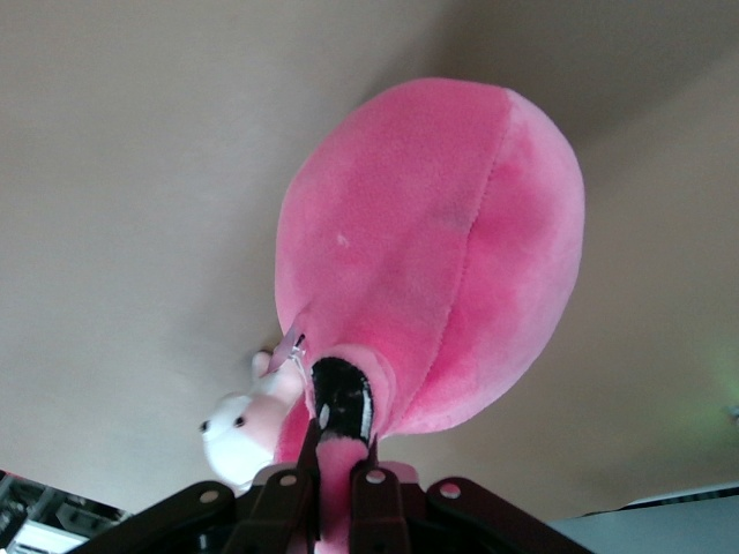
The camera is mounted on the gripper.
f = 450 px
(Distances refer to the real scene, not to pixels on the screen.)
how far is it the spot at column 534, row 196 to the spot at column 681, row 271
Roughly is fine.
It's about 328 millimetres.
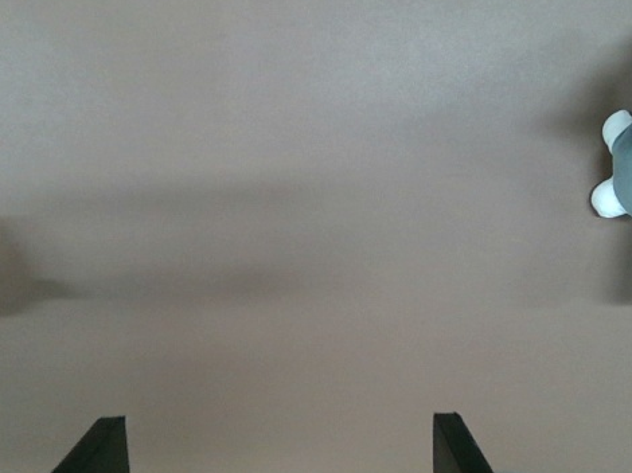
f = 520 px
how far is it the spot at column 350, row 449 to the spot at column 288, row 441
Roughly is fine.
It's about 78 millimetres.
